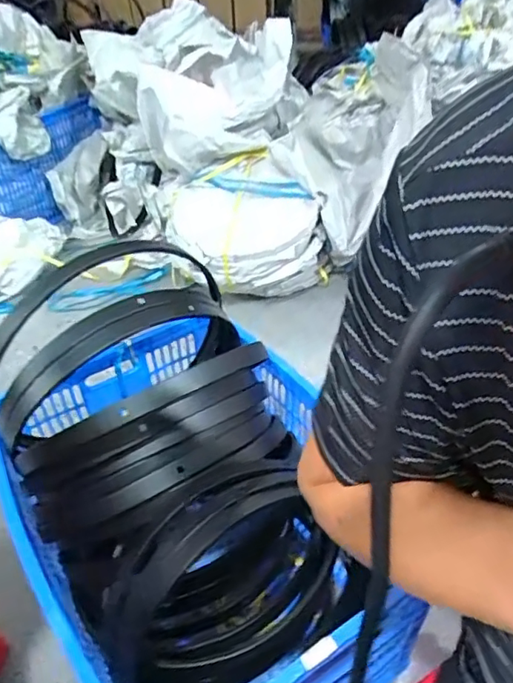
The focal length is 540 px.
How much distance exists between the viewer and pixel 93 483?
784mm

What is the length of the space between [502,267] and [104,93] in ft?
6.083

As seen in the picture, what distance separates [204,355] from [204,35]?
46.28 inches

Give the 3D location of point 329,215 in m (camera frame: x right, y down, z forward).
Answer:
(0.205, -0.354, 1.551)

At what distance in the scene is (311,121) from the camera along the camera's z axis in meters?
1.595

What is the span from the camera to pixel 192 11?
5.733 feet

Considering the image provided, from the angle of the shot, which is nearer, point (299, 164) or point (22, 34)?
point (299, 164)

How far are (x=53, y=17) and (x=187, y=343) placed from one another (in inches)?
83.76

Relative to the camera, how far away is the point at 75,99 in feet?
6.732

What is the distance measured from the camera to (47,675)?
967mm

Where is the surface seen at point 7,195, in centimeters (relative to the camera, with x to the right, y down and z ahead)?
(-91.7, -53.8, 201.7)

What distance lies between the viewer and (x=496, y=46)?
1536 millimetres

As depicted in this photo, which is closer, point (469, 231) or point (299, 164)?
point (469, 231)

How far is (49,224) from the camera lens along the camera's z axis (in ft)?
6.477

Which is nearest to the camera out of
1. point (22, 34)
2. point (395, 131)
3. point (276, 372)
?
point (276, 372)

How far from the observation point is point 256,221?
5.161ft

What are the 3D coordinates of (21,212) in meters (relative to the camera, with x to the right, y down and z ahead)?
(-0.920, -0.502, 2.141)

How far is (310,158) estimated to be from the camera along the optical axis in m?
1.508

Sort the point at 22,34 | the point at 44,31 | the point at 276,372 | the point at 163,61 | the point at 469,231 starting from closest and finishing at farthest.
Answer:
the point at 469,231, the point at 276,372, the point at 163,61, the point at 22,34, the point at 44,31

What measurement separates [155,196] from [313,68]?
73.9 centimetres

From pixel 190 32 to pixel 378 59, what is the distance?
0.641 m

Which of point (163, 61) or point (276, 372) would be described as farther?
point (163, 61)

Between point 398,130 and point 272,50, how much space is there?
18.30 inches
